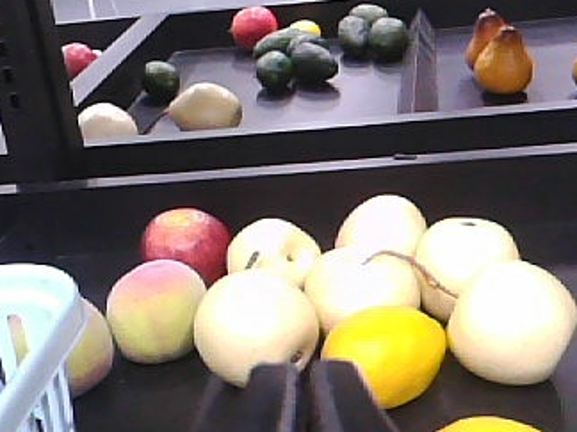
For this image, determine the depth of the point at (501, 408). 56.1 cm
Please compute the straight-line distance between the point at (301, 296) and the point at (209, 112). 49.8 cm
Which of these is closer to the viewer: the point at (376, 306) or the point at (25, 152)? the point at (376, 306)
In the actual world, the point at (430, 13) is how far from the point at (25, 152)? 88.0 cm
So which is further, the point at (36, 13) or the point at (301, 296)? the point at (36, 13)
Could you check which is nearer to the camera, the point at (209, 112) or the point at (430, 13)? the point at (209, 112)
